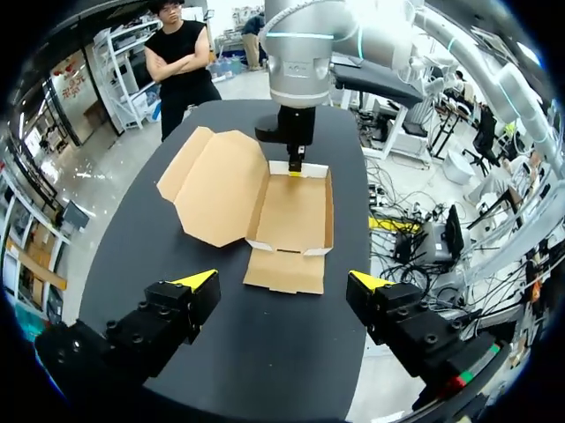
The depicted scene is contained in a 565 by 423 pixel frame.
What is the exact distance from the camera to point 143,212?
1.276 feet

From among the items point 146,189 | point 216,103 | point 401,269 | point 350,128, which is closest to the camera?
point 146,189

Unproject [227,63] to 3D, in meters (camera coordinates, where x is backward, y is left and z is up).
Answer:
(-2.713, 1.105, 2.814)

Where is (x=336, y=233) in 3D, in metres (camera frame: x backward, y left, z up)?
(-0.365, -0.107, -0.053)

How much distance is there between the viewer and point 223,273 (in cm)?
31.8

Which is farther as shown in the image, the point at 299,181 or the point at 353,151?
the point at 353,151

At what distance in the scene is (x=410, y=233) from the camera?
106.0 centimetres

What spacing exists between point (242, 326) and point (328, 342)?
0.495 ft

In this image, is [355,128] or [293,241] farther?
[355,128]

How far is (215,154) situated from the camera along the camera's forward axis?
1.108 ft

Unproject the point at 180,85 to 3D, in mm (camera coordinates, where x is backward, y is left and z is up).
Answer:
(-900, 687, 811)

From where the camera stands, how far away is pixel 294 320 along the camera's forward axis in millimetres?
274

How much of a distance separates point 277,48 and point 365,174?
37.5 centimetres

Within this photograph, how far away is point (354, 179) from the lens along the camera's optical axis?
445 millimetres

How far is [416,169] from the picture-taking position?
1.56 metres

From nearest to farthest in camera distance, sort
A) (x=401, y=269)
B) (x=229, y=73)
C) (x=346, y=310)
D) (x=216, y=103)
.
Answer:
(x=346, y=310)
(x=216, y=103)
(x=401, y=269)
(x=229, y=73)

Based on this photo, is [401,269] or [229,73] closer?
[401,269]

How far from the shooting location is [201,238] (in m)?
0.27

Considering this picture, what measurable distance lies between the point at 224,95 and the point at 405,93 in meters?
2.58

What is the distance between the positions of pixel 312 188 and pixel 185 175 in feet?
0.89

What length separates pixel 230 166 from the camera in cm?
35.0

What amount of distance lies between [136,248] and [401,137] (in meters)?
2.00

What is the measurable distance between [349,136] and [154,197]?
2.000 ft
